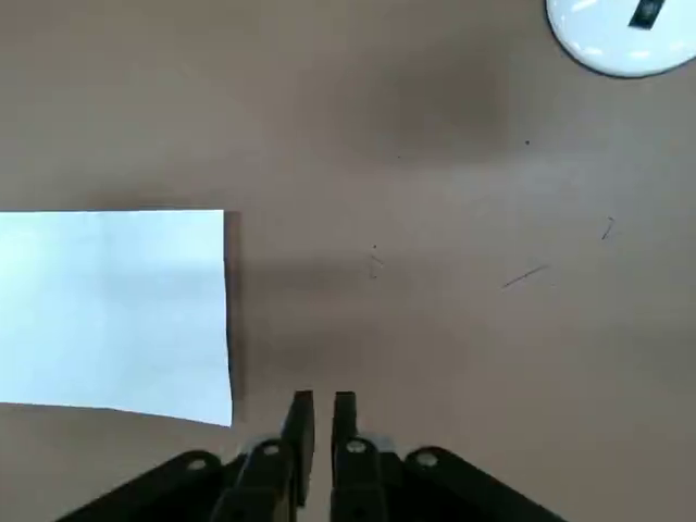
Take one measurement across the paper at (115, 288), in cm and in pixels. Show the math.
Physical size ≈ 20.3 cm
Opposite edges: (115, 212), (115, 408)
Apparent size = 408 - 212 = 196 px
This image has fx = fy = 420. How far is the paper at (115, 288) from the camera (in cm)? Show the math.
Depth = focal length * physical size / apparent size = 420 * 20.3 / 196 = 43.5 cm
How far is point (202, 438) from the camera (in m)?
0.422
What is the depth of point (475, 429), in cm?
37.3
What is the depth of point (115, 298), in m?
0.423
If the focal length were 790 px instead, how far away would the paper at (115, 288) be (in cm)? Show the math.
Depth = focal length * physical size / apparent size = 790 * 20.3 / 196 = 81.8 cm
